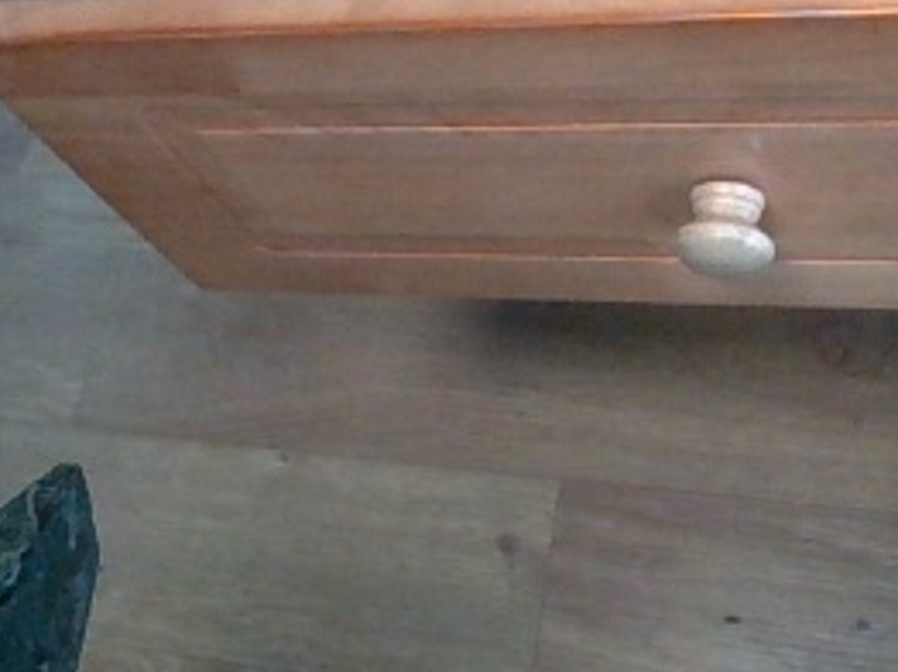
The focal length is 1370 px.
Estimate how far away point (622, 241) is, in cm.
37.5
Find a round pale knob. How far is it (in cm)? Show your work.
Location: (724, 245)
Edges: (724, 183), (724, 276)
Apparent size = 276 - 183 = 93 px
True size ≈ 2.3 cm
Distance from the camera = focal length * true size / apparent size = 1370 * 2.3 / 93 = 33.9 cm
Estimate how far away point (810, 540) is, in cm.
62.0
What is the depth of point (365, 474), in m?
0.70
